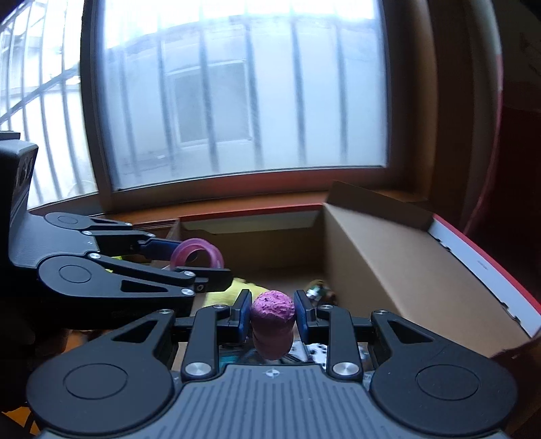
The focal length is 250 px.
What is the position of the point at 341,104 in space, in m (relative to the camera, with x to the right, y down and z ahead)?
(0.177, -0.344, 0.581)

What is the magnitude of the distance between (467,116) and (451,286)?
0.373 metres

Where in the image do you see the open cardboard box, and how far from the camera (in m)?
(372, 256), 0.259 m

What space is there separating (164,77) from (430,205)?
711 millimetres

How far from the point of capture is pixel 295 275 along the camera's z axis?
42.4 centimetres

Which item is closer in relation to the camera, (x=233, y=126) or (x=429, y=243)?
(x=429, y=243)

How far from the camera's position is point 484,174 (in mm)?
407

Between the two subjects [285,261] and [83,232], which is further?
[285,261]

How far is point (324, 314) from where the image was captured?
97mm

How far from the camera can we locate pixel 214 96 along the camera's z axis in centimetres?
55.9

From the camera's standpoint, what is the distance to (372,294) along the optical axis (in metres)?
0.233

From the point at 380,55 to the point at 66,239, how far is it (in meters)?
0.623

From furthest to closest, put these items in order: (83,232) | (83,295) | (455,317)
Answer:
1. (455,317)
2. (83,232)
3. (83,295)

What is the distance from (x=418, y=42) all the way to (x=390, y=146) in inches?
10.23

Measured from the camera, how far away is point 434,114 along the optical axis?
0.377 metres

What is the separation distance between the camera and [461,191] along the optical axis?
0.435 m

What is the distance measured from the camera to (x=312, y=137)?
2.044ft

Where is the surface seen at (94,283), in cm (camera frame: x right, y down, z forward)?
(-8.6, 2.3, 9.7)
